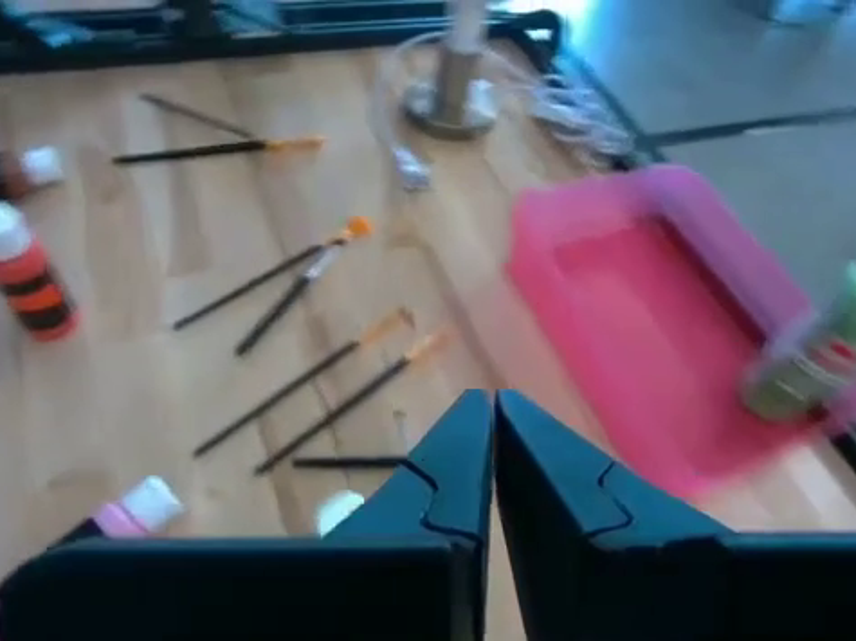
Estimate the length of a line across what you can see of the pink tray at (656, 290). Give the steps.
Physical size ≈ 25.5 cm
Edge pixels: (602, 176), (770, 455)
Size in the image = sqrt((770 - 602)^2 + (455 - 176)^2) = 326 px
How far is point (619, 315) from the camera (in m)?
0.494
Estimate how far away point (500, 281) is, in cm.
49.5
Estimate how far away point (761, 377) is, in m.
0.438
